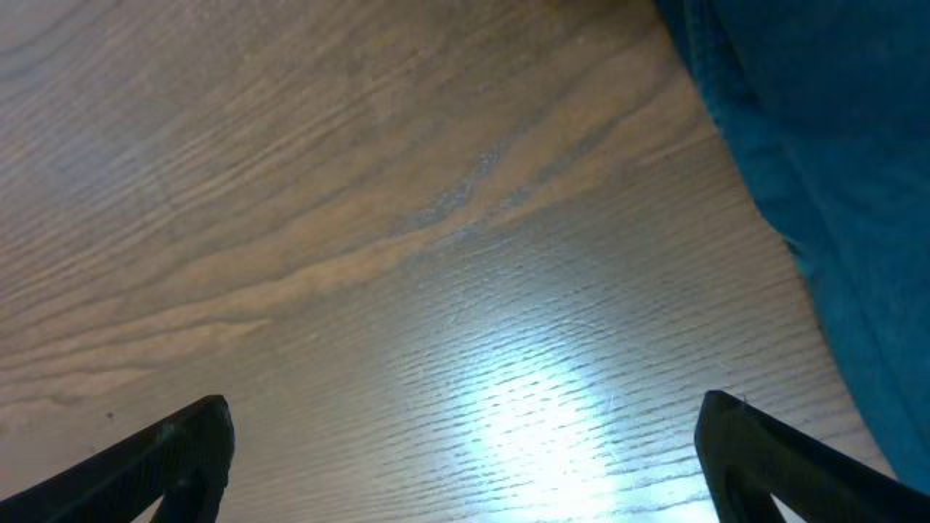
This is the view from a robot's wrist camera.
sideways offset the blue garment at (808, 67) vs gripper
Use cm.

From here, 12.7 cm to the right.

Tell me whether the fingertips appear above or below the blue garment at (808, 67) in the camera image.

The fingertips appear below the blue garment at (808, 67) in the camera image.

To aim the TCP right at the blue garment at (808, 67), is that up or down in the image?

I'd say up.

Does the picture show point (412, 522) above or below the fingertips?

Point (412, 522) appears below the fingertips in the picture.

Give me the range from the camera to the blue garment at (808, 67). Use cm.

It's 17.1 cm away.

